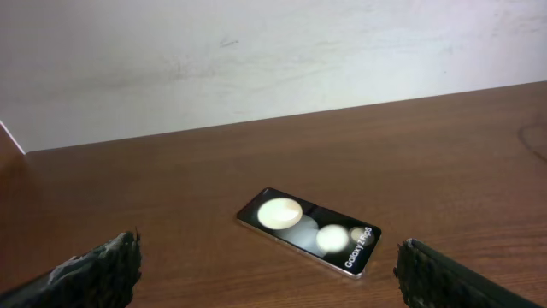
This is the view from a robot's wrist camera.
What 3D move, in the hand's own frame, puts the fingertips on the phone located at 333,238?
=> right 6.6 centimetres, down 14.4 centimetres and forward 16.2 centimetres
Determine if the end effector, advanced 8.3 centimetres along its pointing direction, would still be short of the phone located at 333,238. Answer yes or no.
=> yes
